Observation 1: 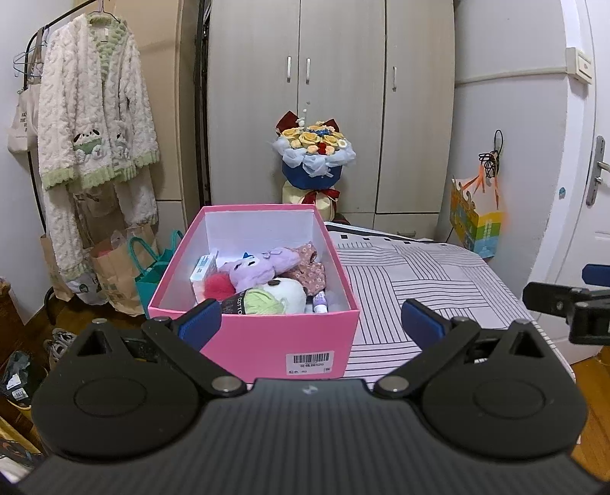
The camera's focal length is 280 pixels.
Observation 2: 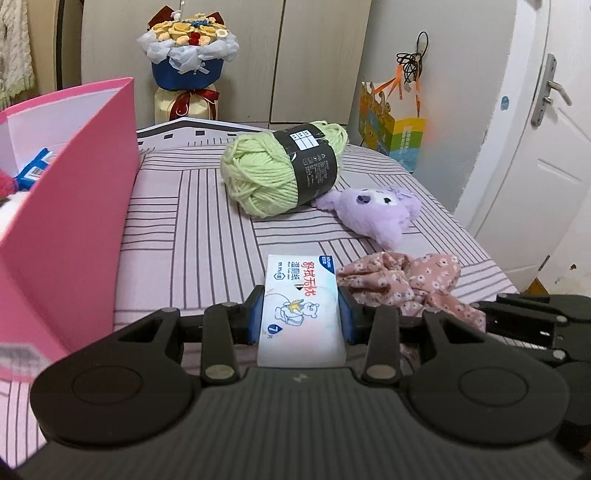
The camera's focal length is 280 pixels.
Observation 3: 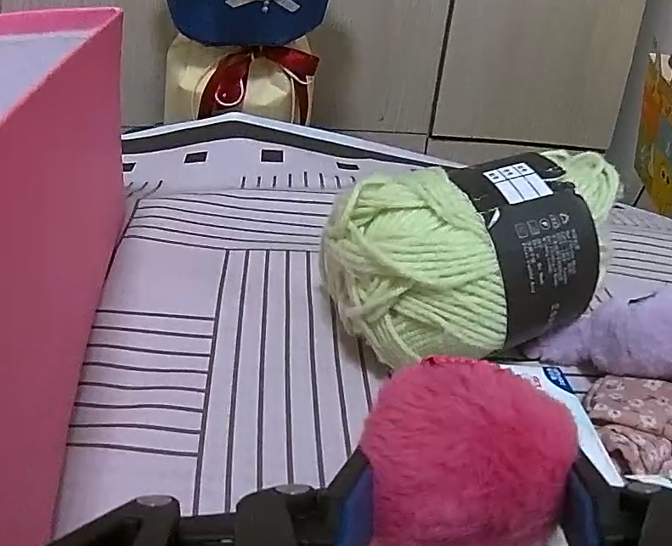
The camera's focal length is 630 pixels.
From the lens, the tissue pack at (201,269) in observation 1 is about 41.1 cm away.
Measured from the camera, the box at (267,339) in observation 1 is 25.5 cm away.
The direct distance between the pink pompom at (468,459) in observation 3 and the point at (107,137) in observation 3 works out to 21.7 cm.
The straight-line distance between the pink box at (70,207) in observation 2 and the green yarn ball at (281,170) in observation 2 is 16.6 cm.
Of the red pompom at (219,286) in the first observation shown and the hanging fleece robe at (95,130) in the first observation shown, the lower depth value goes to the red pompom.
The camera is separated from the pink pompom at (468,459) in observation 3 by 13.2 cm.
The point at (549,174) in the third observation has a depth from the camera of 22.9 cm.
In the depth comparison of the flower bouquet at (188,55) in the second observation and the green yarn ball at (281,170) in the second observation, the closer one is the green yarn ball.
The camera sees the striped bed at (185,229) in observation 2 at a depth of 22.7 cm.
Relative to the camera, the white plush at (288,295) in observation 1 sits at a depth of 34.0 cm.
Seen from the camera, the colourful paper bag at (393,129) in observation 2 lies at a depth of 65.4 cm.
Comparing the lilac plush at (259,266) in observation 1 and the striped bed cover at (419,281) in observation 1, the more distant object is the striped bed cover.
